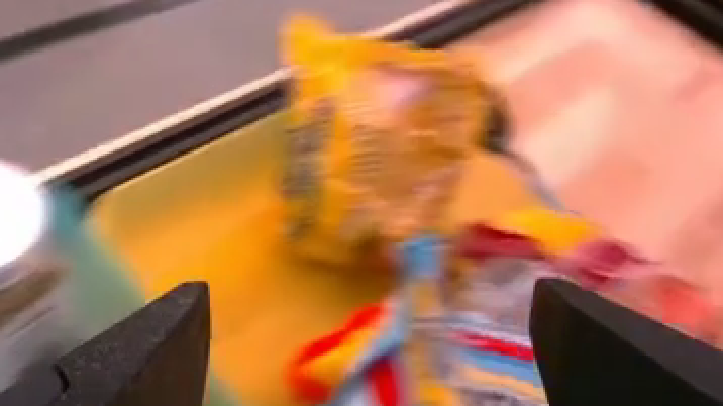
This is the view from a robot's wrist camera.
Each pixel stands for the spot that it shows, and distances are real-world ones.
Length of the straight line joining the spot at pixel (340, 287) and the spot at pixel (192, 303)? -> Approximately 251 millimetres.
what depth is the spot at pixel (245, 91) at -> Depth: 403 millimetres.
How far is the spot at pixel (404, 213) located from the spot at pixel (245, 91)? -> Around 149 millimetres, point to point.
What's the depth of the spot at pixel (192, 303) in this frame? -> Estimated at 94 millimetres.
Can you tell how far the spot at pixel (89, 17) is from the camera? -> 1689 millimetres, roughly.
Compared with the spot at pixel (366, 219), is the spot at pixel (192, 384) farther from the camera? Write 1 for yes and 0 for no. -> 0
